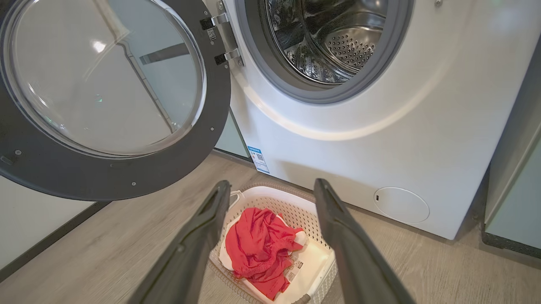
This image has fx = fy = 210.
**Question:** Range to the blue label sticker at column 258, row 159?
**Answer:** It's about 74.4 cm away.

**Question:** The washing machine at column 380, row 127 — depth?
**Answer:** About 37.2 cm.

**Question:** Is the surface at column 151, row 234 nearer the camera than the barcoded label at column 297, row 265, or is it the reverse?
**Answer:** The barcoded label at column 297, row 265 is nearer the lens.

